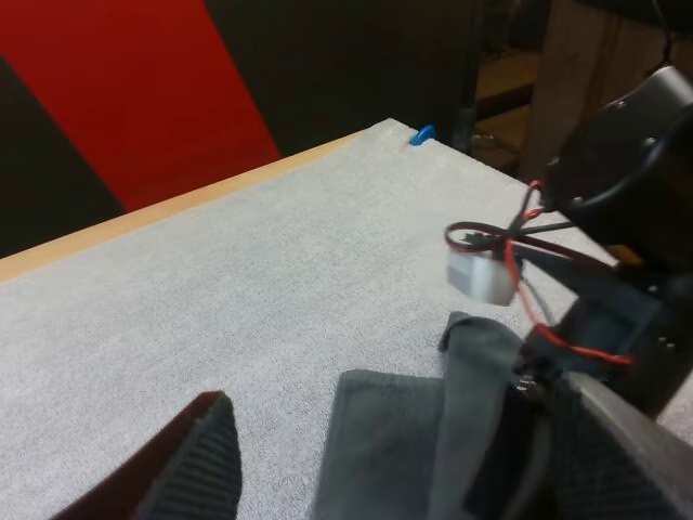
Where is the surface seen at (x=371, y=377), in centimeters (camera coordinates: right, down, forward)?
(1.0, 9.0, 56.4)

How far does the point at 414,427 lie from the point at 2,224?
29.52 inches

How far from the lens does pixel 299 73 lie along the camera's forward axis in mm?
1168

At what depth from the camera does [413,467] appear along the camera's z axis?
1.616 feet

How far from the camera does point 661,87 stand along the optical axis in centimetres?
26.9

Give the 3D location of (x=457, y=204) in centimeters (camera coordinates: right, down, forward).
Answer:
(11.7, -8.2, 79.7)

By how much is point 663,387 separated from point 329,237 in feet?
1.558

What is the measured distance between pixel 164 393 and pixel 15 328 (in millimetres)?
168

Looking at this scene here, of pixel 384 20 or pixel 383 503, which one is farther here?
pixel 384 20

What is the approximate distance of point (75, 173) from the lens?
1010mm

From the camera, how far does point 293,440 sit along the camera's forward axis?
0.510 metres

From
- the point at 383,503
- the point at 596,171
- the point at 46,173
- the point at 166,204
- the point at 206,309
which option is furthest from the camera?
the point at 46,173

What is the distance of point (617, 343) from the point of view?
30.2 cm

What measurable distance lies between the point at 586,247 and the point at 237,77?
0.654 meters

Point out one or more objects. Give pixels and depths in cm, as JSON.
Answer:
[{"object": "crumpled towel", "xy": [390, 429], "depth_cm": 52.0}]

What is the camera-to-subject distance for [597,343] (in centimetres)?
30.7

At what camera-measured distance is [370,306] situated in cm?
64.0

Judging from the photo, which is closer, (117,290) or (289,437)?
(289,437)
